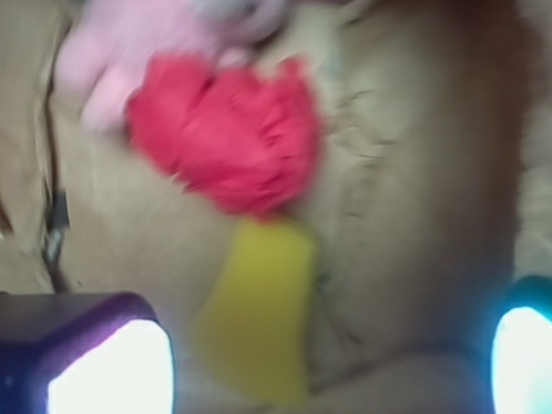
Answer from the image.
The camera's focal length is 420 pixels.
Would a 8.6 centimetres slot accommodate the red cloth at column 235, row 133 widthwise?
Yes
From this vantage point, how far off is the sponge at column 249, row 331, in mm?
129
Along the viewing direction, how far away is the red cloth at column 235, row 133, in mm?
107
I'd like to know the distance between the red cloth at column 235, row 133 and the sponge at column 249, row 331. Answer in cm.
6.2
